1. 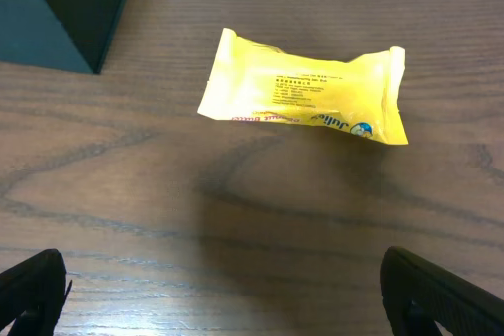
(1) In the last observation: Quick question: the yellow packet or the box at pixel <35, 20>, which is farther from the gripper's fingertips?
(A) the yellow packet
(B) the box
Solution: B
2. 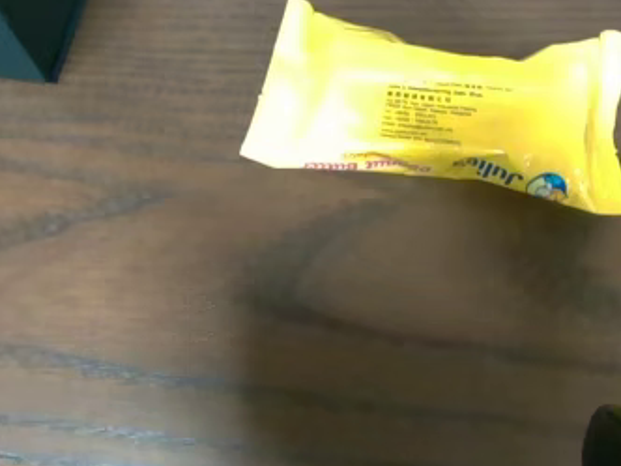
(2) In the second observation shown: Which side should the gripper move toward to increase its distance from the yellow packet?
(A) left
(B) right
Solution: A
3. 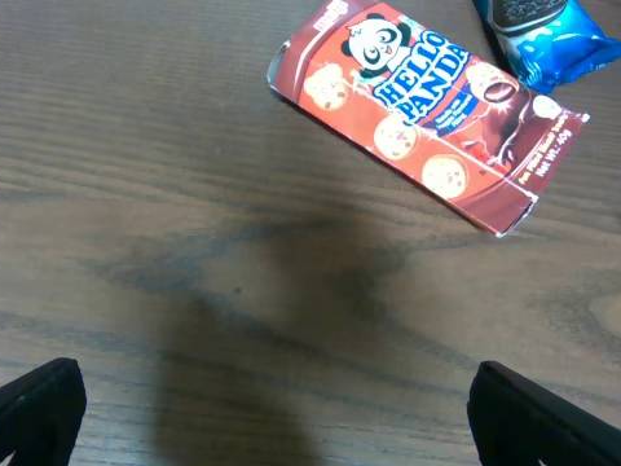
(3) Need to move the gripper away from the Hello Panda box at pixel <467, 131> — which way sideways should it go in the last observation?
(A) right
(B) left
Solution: B
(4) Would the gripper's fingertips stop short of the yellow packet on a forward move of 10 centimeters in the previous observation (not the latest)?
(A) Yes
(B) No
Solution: A
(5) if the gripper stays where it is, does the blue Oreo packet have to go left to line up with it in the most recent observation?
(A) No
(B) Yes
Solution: B
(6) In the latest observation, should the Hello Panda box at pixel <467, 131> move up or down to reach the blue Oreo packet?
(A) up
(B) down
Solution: A
